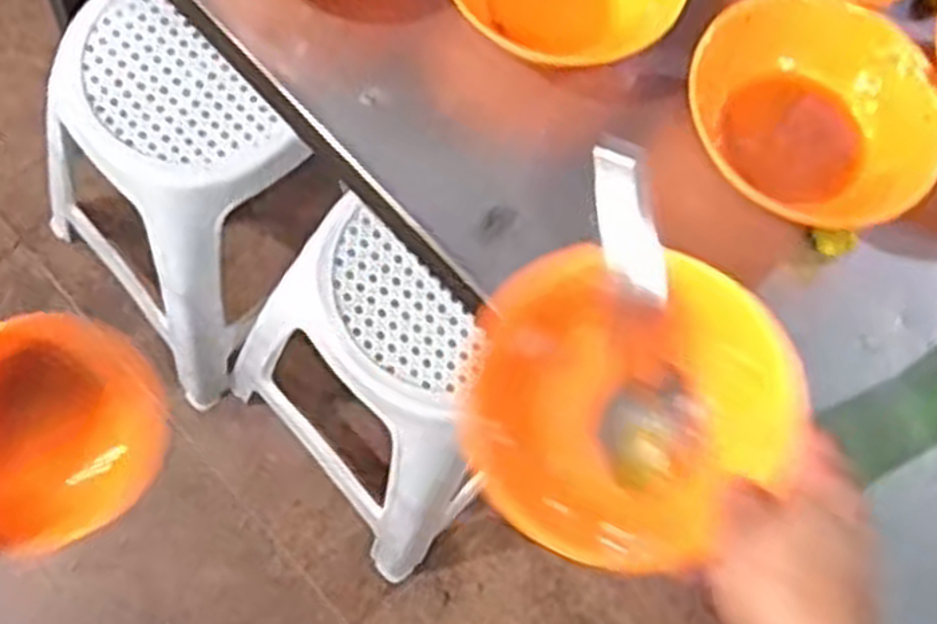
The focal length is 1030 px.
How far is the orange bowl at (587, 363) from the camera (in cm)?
52.6
